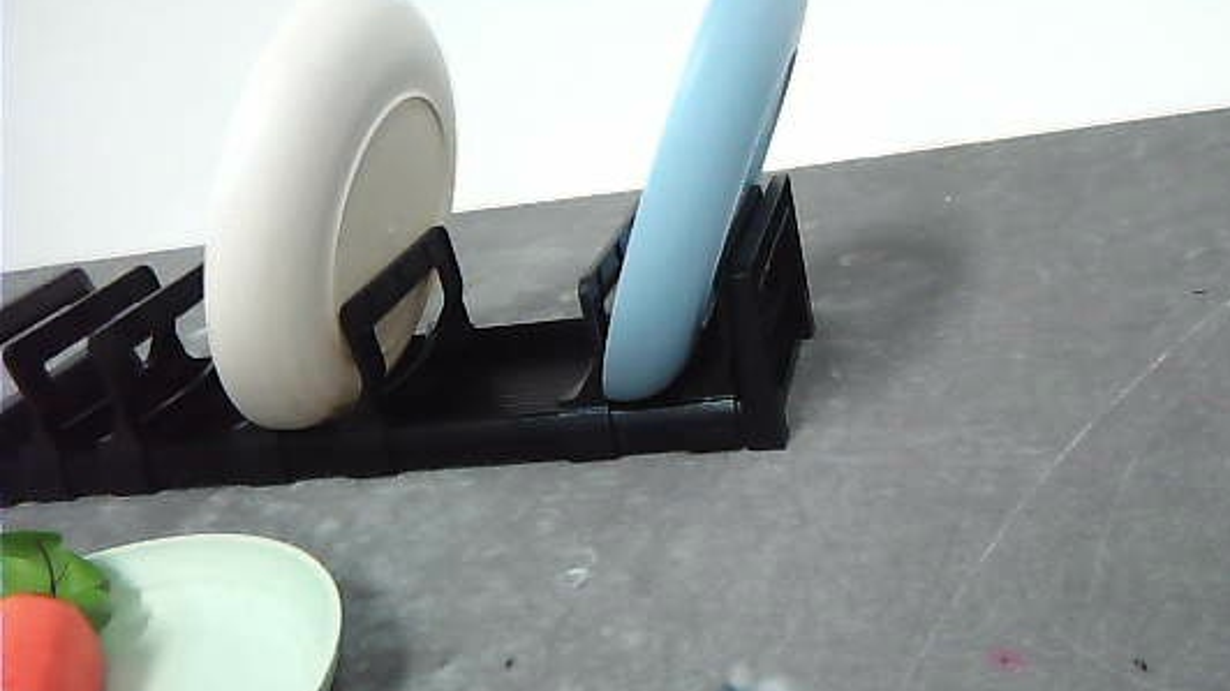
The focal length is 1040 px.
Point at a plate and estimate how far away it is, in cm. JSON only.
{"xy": [341, 146], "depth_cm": 38.2}
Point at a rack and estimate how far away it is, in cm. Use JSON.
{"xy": [116, 412], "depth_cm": 47.6}
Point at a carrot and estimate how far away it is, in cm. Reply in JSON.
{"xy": [49, 639], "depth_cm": 33.8}
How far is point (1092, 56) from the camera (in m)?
0.685
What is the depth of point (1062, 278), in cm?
51.5
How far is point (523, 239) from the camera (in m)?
0.723
